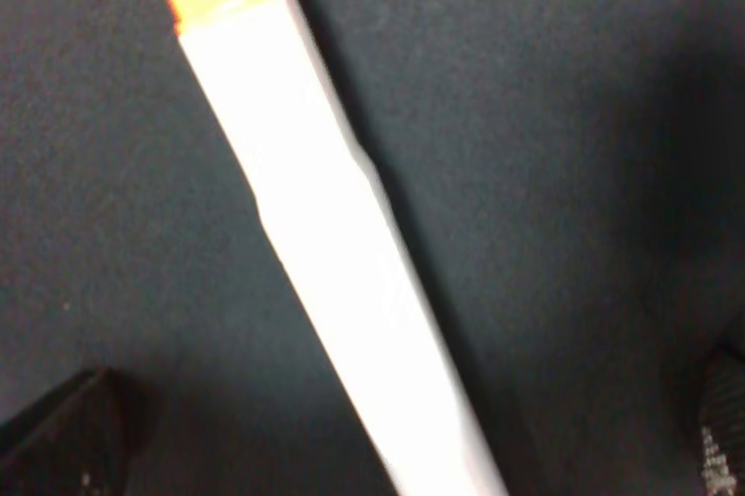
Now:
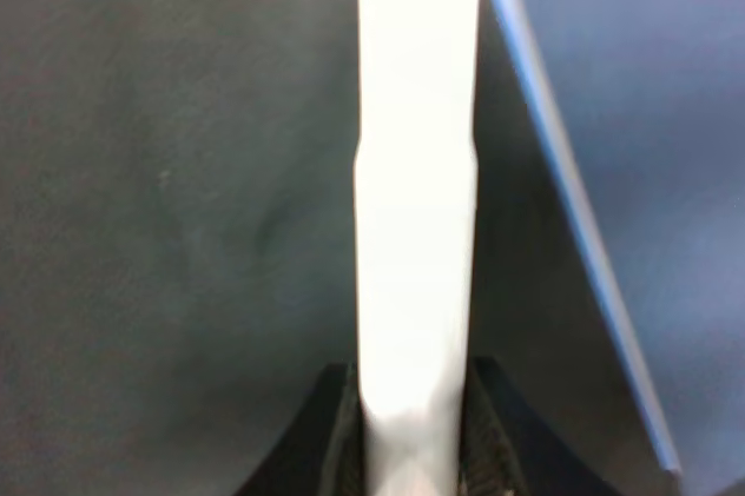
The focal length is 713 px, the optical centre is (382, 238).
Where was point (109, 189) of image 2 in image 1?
[262, 293]
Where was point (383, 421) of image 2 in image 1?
moved
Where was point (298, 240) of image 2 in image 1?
[554, 356]
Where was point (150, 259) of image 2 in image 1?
[325, 391]
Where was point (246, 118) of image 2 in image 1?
[477, 172]
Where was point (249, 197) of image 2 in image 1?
[477, 294]
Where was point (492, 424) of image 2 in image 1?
on the gripper
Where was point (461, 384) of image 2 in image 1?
on the gripper
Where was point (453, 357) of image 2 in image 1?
moved
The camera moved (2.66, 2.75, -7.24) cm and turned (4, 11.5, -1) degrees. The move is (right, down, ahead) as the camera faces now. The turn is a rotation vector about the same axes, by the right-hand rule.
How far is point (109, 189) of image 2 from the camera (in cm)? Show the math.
Same point in image 1: (262, 293)
Lens distortion: small
Without the rotation = (262, 293) rotated by (-4, -11.5, 1) degrees = (104, 345)
Shift in y = 345 - 189 = 156 px
Pixels from centre = 345 - 238 = 107 px
Depth = (focal length · move down - pixels from centre · move ahead) / shift = (713 · 2.75 - 107 · (-7.24)) / 156 = (1960.75 - (-774.68)) / 156 = 2735.43 / 156 = 17.5 cm
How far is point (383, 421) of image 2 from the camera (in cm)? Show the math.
Same point in image 1: it moved, so can't triangulate
Depth by eye ≈ 10.3 cm
